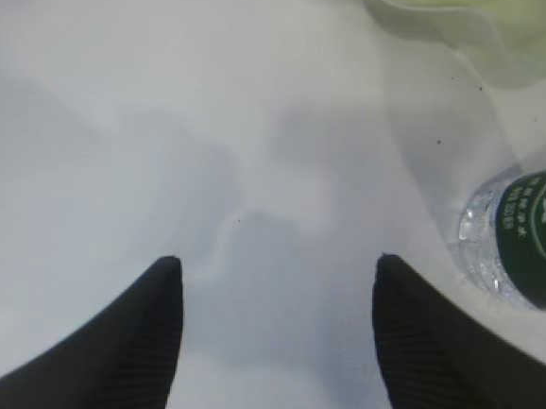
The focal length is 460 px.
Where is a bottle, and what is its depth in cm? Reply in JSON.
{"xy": [514, 225], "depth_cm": 18.7}
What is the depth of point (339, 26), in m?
0.237
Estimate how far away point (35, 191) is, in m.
0.183
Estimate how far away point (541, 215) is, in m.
0.175
